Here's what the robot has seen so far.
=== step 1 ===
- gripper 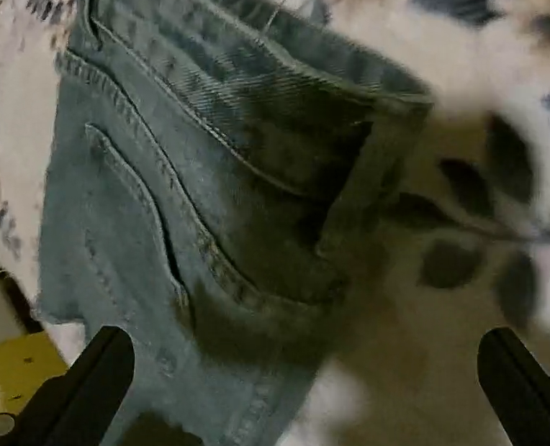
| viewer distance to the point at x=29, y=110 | 36.9 centimeters |
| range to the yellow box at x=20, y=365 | 96.3 centimeters |
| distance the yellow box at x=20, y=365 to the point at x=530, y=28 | 120.4 centimeters |
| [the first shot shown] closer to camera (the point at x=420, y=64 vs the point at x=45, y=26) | the point at x=420, y=64 |
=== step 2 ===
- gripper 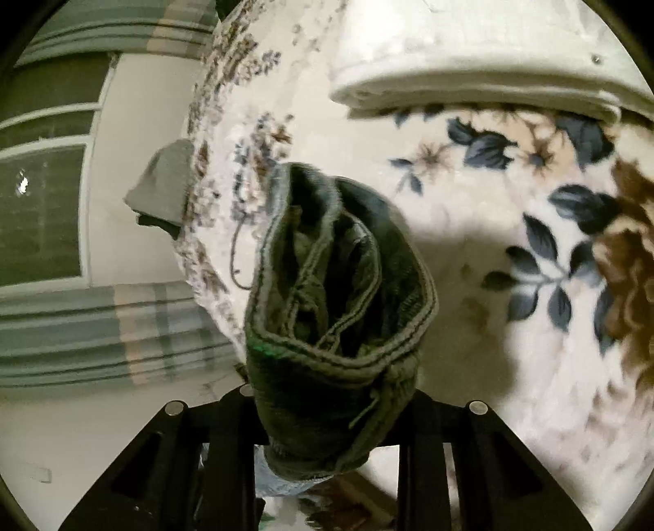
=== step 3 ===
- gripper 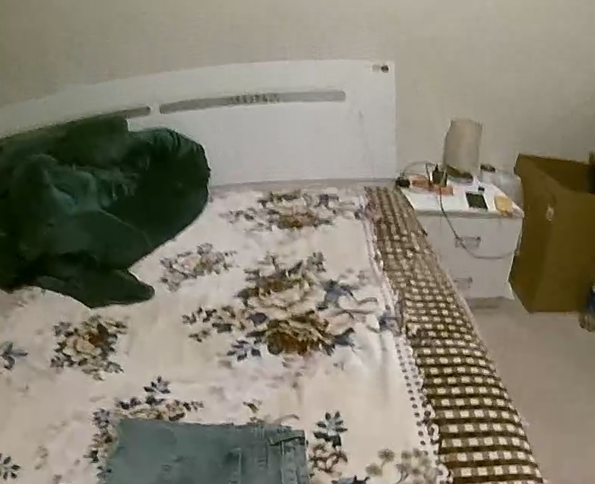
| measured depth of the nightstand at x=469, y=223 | 180.0 centimeters |
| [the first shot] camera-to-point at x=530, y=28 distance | 12.5 centimeters |
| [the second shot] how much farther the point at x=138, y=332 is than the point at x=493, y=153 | 105.3 centimeters |
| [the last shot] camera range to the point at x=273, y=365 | 96.4 centimeters |
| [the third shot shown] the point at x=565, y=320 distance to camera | 194.9 centimeters |
